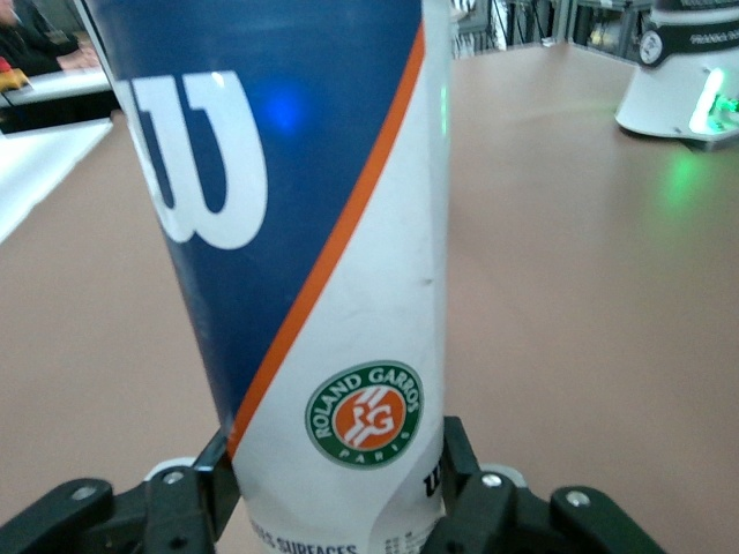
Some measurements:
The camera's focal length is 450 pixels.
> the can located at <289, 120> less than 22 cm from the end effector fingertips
yes
